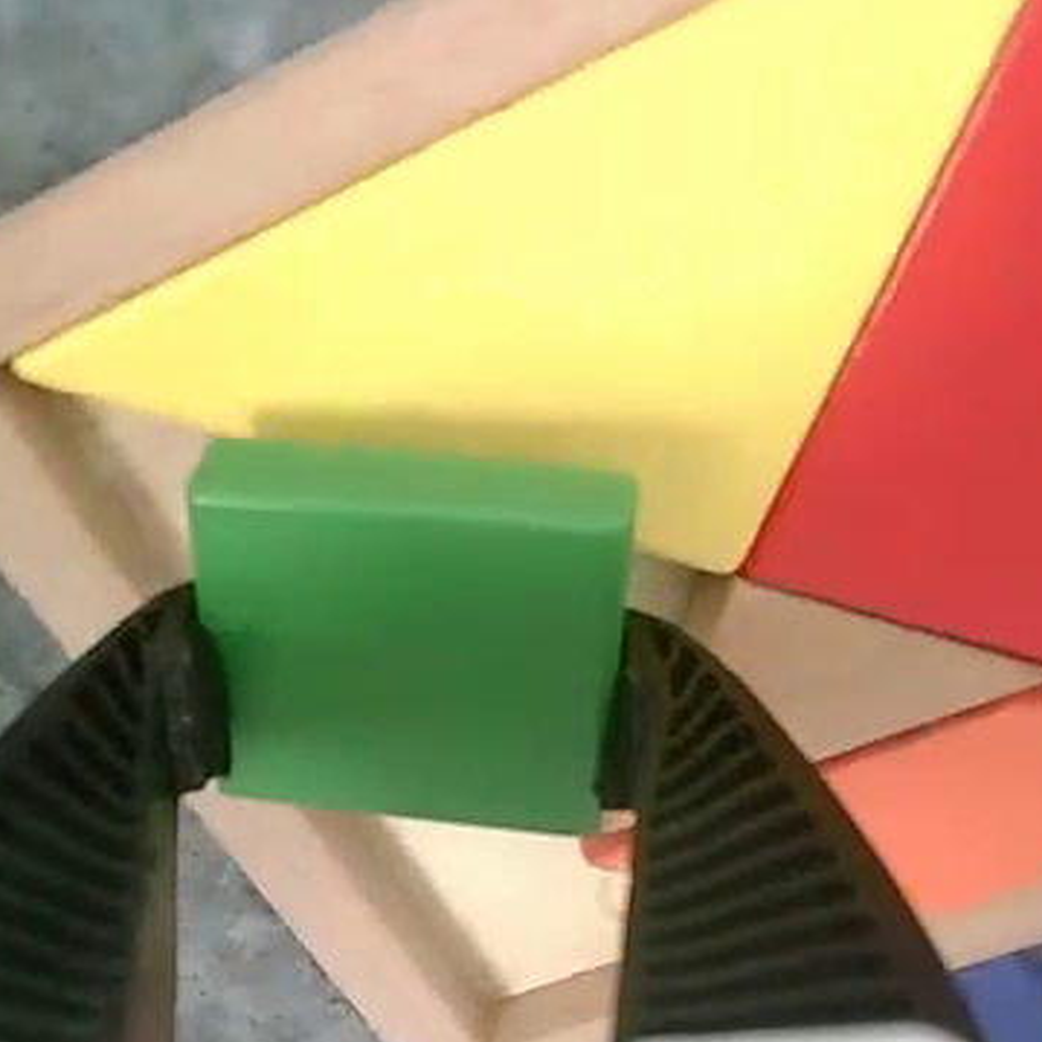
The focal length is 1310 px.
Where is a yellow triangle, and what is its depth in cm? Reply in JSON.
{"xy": [628, 271], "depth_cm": 11.8}
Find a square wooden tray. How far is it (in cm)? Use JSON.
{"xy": [486, 991], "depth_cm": 16.5}
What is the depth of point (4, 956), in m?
0.084
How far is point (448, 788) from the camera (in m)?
0.126
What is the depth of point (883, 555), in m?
0.130
